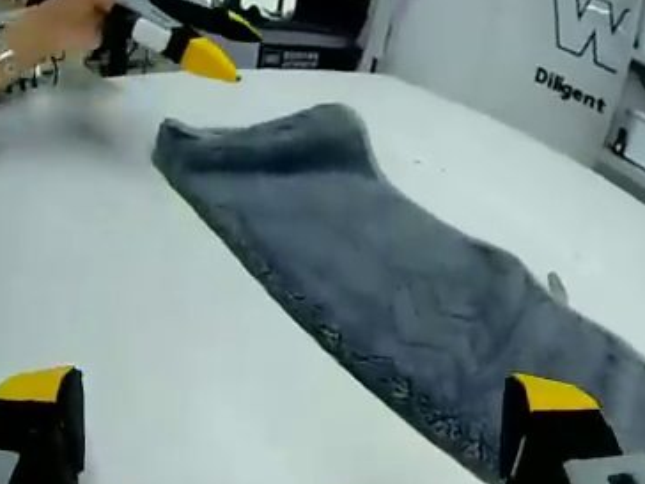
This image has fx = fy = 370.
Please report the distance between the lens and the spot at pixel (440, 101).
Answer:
Approximately 91.7 centimeters.
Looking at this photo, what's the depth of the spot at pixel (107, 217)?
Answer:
Approximately 23.6 centimeters.
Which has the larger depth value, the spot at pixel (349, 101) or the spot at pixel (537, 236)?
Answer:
The spot at pixel (349, 101).
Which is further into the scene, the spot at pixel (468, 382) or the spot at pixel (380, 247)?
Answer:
The spot at pixel (380, 247).
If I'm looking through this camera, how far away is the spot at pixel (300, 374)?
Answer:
Approximately 17.6 centimeters.
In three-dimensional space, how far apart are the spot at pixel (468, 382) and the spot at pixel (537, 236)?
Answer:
Approximately 25.2 centimeters.
